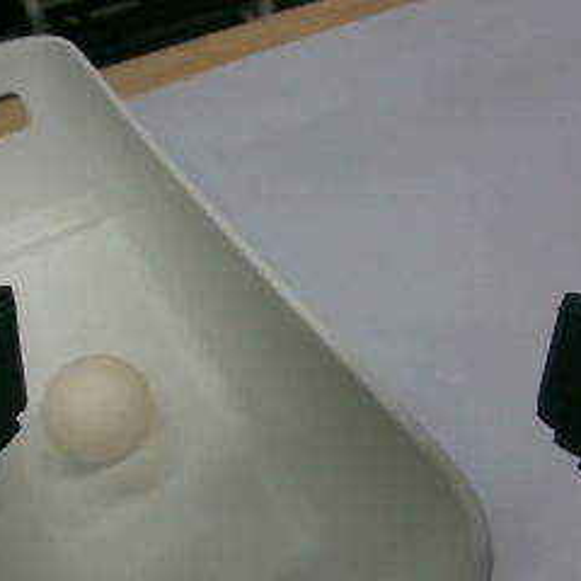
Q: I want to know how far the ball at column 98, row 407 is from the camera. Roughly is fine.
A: around 18 cm
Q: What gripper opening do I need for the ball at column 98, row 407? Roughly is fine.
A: around 4 cm
